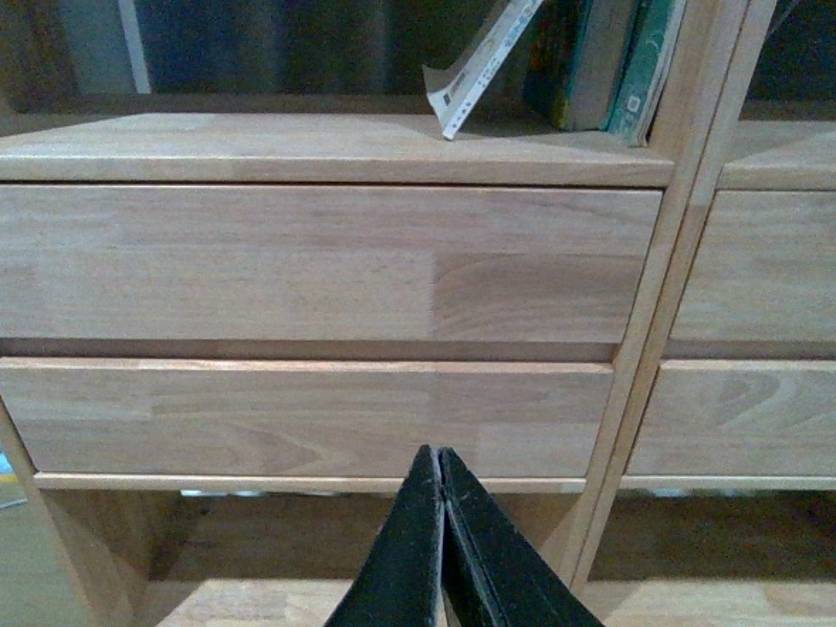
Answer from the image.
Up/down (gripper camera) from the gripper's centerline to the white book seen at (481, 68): up
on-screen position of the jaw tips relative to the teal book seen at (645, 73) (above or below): below
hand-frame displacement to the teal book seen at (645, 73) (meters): 0.19 to the right, then 0.04 up, then 0.39 forward
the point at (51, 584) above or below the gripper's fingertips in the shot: below
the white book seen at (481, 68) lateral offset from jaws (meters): 0.07 to the right
